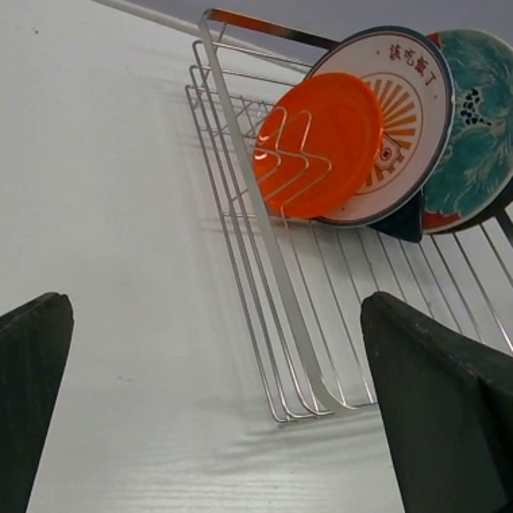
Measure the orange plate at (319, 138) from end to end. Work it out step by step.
Real size ≈ 14.9 cm
Edges: (285, 215), (349, 75)
Size in pixels = √((349 - 285)² + (215 - 75)²) = 154 px
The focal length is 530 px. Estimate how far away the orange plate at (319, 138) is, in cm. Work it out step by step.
Distance = focal length · real size / size in pixels = 530 · 14.9 / 154 = 51.3 cm
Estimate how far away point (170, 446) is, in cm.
38.3
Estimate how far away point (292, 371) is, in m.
0.459
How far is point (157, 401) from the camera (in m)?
0.396
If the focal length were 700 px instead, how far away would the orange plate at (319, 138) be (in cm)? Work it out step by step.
Distance = focal length · real size / size in pixels = 700 · 14.9 / 154 = 67.7 cm
